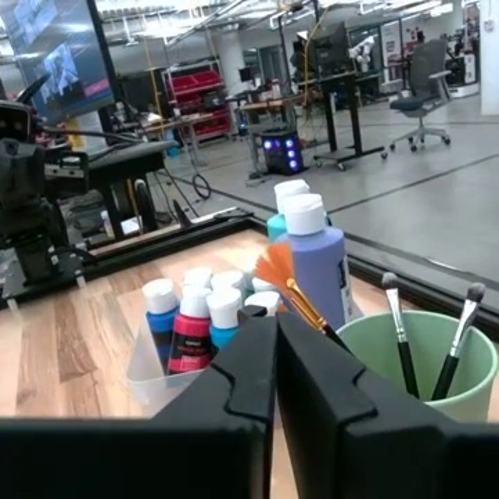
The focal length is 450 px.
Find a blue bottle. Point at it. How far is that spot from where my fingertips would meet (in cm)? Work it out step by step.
Where the fingertips would meet: at (277, 329), depth ≈ 10.9 cm
Blue bottle: at (313, 240), depth ≈ 30.5 cm
Ahead = object depth - fingertip depth = 30.5 - 10.9 = 19.6 cm
Right of the fingertips ≈ 4.3 cm
Down from the fingertips ≈ -2.6 cm
Distance = √(ahead² + right² + down²) = √(19.6² + 4.3² + (-2.6)²) = 20.2 cm
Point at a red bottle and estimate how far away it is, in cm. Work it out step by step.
Location: (191, 340)
Edges: (189, 287), (189, 370)
Size in pixels = 370 - 287 = 83 px
Physical size ≈ 6.6 cm
Depth = focal length · physical size / size in pixels = 450 · 6.6 / 83 = 35.8 cm
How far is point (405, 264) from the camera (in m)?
2.513
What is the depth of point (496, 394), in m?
0.329
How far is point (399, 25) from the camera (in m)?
5.505
